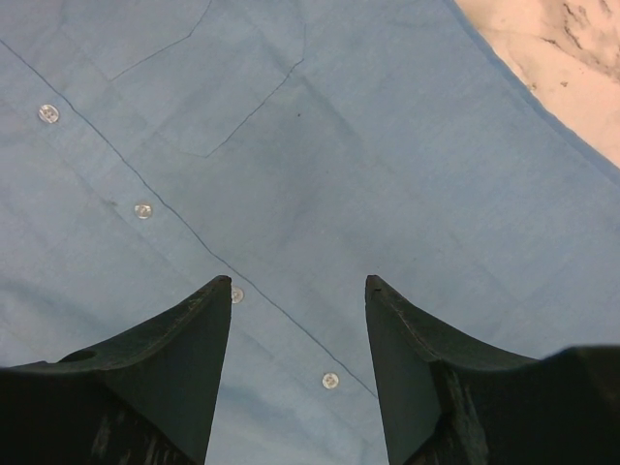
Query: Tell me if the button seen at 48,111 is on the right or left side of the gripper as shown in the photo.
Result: left
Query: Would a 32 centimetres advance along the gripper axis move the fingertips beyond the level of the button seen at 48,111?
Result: Yes
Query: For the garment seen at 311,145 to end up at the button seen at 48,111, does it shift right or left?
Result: left
